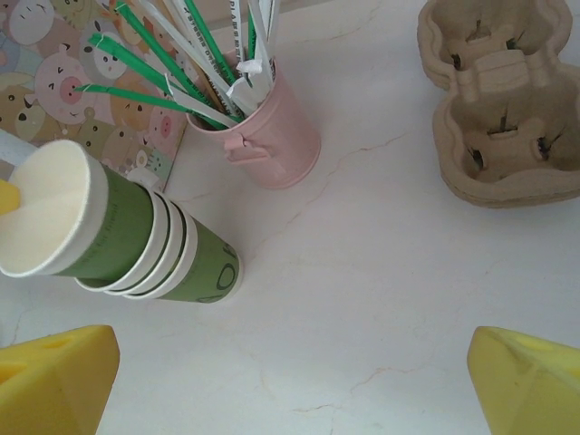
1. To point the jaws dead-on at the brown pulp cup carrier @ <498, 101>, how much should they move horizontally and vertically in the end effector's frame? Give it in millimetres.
right: 161, then up: 30
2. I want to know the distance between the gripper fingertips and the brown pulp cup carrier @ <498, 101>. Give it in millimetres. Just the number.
274
